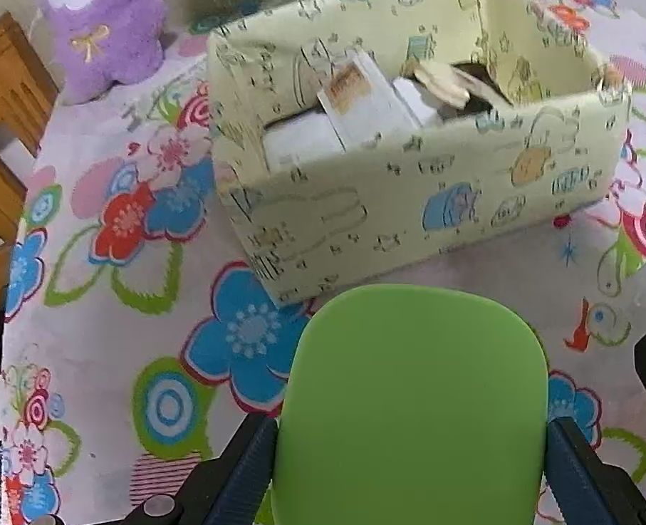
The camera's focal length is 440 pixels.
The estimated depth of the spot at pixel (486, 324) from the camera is 11.4 centimetres.
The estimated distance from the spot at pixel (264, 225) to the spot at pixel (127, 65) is 34.9 centimetres.
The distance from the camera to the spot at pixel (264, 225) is 17.8 centimetres.
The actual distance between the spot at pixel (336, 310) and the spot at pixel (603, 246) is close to 19.3 centimetres.
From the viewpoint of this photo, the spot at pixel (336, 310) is 12.4 centimetres away.
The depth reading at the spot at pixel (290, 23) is 24.6 centimetres.
